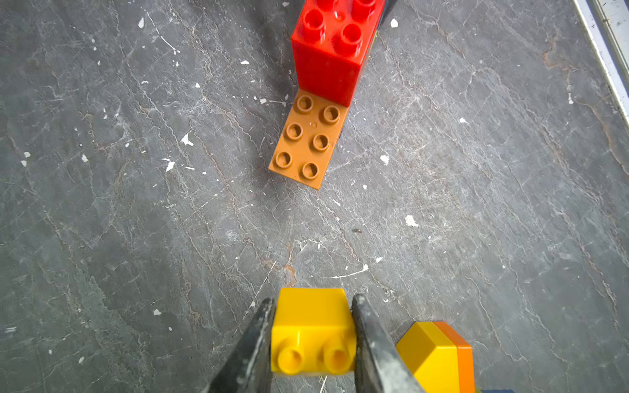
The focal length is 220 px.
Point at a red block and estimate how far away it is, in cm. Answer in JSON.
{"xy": [337, 25], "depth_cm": 9.2}
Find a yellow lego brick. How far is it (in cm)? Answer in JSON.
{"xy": [313, 333], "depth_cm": 7.9}
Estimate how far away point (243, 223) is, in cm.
17.9
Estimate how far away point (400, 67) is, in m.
0.187
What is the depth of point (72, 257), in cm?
18.0
